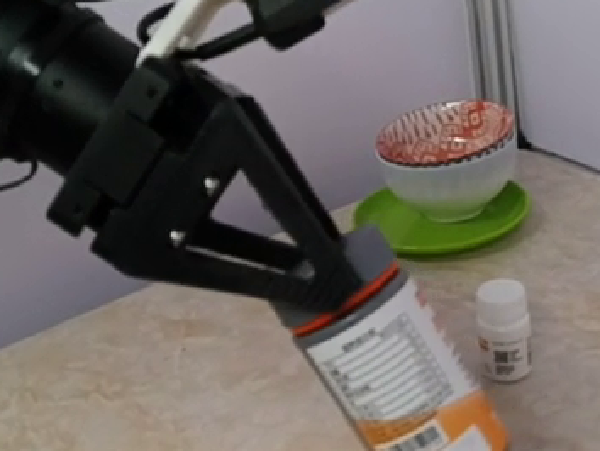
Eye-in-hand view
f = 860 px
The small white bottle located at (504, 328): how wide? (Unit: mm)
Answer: 31 mm
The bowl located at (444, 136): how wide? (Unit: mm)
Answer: 112 mm
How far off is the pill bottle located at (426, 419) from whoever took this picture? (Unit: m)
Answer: 0.322 m
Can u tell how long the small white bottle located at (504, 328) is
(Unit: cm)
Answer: 6.3 cm
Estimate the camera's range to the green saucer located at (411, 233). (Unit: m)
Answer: 0.726 m
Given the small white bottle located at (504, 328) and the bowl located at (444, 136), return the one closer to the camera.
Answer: the small white bottle
